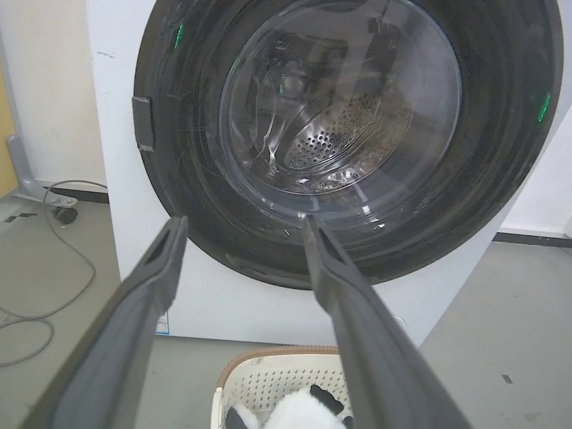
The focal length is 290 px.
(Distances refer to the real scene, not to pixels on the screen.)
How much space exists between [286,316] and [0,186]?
0.930m

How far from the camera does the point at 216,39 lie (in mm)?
311

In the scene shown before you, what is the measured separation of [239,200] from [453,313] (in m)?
0.715

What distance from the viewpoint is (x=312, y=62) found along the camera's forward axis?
0.376 m

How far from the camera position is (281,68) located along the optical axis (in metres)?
0.374

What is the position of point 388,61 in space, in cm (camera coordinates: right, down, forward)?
(12.9, -19.5, 38.2)

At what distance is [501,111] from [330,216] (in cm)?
25.5

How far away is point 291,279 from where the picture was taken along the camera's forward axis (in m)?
0.466

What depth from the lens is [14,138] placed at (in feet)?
2.572

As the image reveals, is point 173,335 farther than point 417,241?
Yes

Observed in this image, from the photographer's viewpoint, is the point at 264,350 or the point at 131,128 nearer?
the point at 131,128

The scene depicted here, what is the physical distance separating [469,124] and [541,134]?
76 mm

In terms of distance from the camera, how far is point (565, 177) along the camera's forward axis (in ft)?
3.544

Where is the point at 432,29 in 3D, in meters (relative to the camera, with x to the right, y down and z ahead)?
(0.170, -0.215, 0.348)

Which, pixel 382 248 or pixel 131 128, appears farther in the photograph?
pixel 382 248

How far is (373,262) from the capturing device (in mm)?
474

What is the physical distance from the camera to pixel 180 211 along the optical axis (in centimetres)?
38.8
